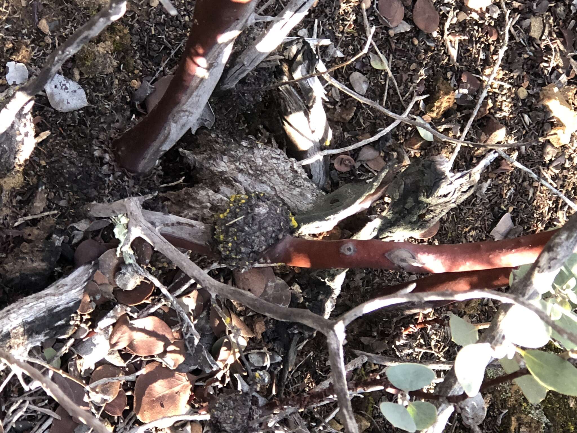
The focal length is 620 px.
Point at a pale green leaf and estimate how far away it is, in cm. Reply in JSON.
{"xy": [472, 366], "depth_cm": 30.9}
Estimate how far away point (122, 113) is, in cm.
46.5
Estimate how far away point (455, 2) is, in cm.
55.5
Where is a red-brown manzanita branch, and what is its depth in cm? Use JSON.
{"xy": [408, 253], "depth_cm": 38.7}
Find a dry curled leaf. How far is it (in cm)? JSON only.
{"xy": [161, 393], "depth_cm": 43.0}
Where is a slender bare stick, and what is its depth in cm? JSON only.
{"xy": [414, 121], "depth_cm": 46.0}
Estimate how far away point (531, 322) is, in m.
0.321
